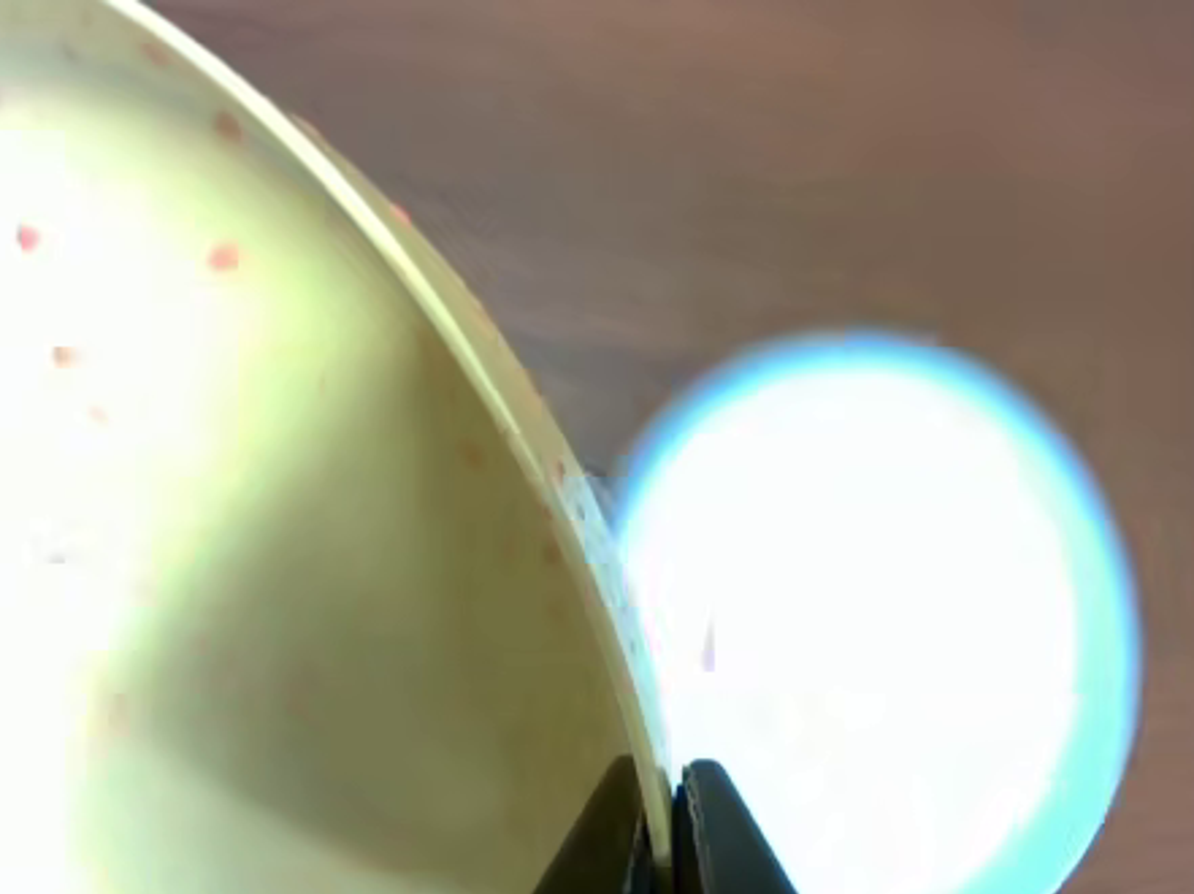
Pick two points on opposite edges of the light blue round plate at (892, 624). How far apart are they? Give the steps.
Actual size ≈ 19.5 cm
Opposite edges: (691, 397), (1085, 851)
Size in pixels = sqrt((1085 - 691)^2 + (851 - 397)^2) = 601 px
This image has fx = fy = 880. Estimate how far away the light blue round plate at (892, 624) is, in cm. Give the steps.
Depth = focal length * actual size / size in pixels = 880 * 19.5 / 601 = 28.6 cm
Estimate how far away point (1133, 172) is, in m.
0.39
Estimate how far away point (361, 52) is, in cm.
27.7
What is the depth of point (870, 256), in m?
0.33
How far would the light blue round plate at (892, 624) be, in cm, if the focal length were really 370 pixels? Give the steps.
Depth = focal length * actual size / size in pixels = 370 * 19.5 / 601 = 12.0 cm
